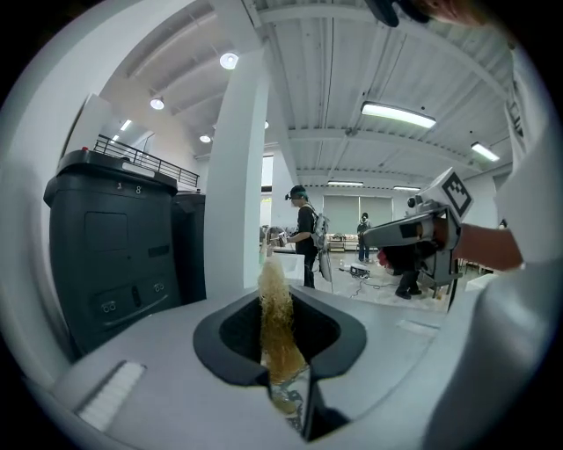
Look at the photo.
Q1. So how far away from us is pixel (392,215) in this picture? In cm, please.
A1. 442.7 centimetres

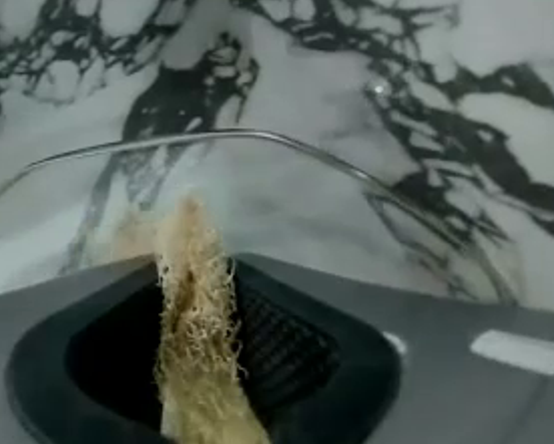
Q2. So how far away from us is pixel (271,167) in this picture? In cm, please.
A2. 19.4 centimetres

